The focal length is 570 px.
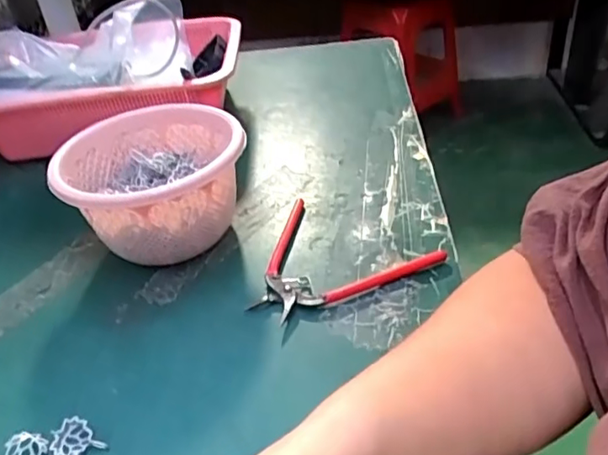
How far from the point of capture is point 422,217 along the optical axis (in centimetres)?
47.6

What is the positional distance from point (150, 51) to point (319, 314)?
1.388ft

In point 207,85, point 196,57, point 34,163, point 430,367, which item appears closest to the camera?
point 430,367

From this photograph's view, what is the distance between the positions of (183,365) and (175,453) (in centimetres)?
6.4

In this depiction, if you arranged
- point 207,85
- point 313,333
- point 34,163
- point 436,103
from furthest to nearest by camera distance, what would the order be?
point 436,103
point 34,163
point 207,85
point 313,333

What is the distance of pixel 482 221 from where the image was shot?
66.49 inches

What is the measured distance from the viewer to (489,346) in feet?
0.899

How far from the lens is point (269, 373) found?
0.370 meters

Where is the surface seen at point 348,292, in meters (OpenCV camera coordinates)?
(0.032, 0.046, 0.401)

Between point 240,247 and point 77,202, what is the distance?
13.0 centimetres

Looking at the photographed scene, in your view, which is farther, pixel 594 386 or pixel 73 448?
pixel 73 448

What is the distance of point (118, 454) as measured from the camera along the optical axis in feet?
1.082

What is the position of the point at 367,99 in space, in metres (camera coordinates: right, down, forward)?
(0.072, -0.143, 0.632)

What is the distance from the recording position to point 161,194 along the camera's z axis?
38.8 cm

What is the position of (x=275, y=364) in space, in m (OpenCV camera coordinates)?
(-0.019, 0.091, 0.375)

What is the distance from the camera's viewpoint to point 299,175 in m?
0.535

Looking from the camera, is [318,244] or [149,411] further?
[318,244]

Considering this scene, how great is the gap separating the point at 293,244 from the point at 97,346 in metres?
0.168

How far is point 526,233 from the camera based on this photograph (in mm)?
315

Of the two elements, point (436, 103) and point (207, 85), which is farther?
point (436, 103)

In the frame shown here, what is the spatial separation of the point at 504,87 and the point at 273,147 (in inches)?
77.60

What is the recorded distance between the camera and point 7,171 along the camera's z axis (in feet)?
2.000

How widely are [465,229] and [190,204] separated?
4.413 ft
